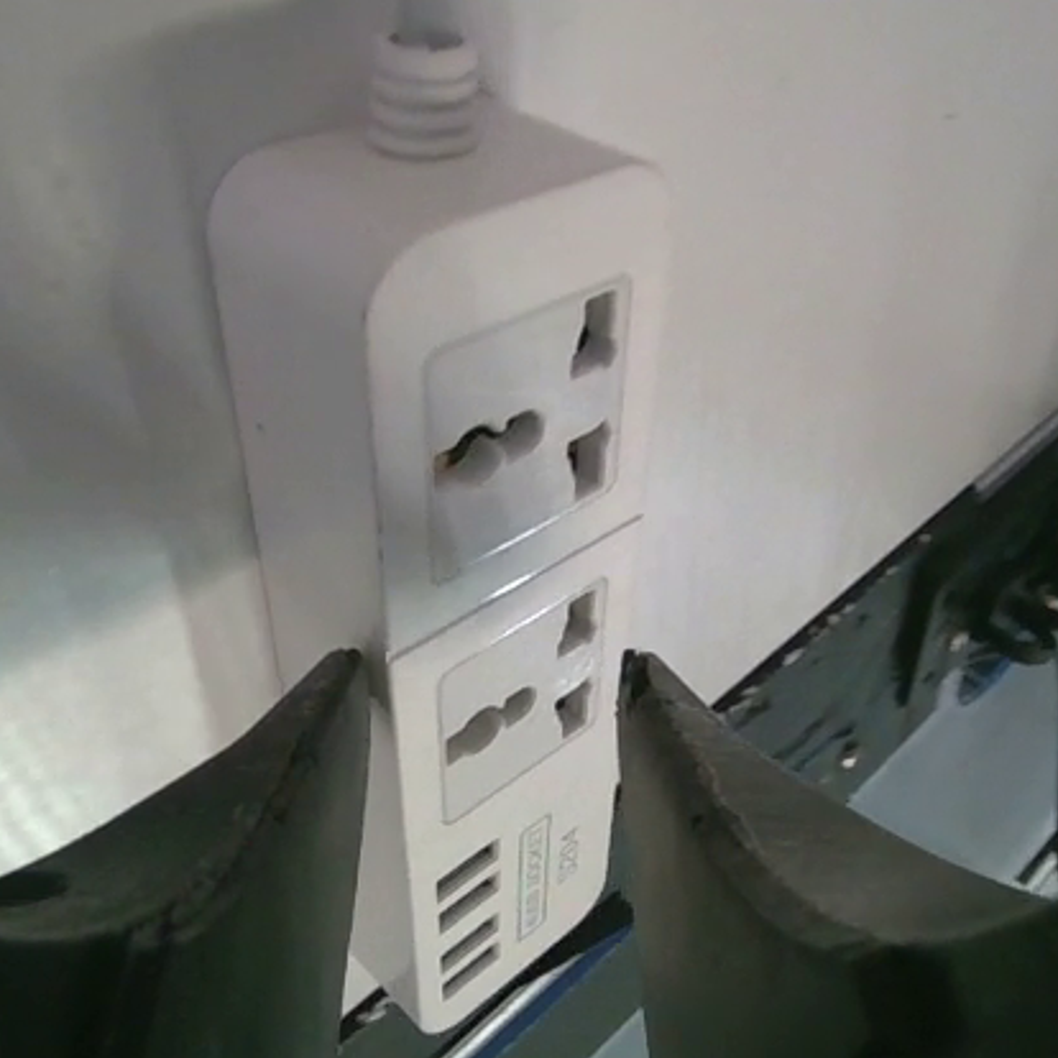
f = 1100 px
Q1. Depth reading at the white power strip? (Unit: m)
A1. 0.115

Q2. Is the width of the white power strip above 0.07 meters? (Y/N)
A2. N

